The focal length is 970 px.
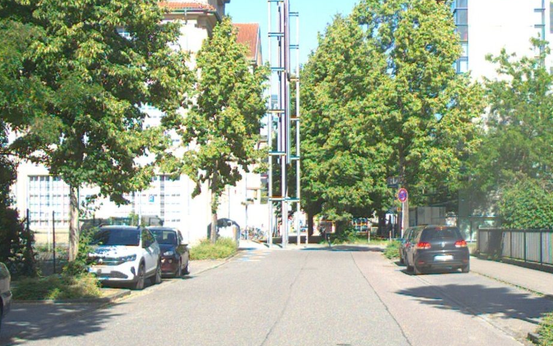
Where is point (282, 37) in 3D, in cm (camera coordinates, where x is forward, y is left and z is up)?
(6385, -44, 836)

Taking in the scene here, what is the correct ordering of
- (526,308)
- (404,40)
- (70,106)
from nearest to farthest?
(526,308)
(70,106)
(404,40)

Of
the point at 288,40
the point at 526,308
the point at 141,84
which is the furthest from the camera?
the point at 288,40

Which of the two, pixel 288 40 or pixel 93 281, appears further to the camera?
pixel 288 40

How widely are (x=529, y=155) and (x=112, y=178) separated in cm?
4278

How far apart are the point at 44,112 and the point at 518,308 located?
9.90m

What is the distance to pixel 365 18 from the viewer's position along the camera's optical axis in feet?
150

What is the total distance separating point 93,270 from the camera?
23.6 meters

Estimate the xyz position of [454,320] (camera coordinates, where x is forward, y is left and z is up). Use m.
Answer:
(15.32, -2.84, -2.25)

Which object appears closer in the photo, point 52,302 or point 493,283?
point 52,302

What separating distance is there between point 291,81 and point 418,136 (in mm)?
31090

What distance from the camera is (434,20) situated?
43.2 m

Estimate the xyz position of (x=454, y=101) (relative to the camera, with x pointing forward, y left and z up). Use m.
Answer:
(45.50, -8.39, 3.21)

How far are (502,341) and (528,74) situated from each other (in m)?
52.5

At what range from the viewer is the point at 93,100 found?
20984 mm

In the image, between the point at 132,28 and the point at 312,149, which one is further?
the point at 312,149

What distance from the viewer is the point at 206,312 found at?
17102mm

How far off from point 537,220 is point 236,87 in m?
15.6

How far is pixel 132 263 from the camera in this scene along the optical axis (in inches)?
931

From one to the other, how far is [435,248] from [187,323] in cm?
1562

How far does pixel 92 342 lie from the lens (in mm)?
13238

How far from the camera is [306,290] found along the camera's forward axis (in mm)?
22029

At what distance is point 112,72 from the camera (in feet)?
71.2
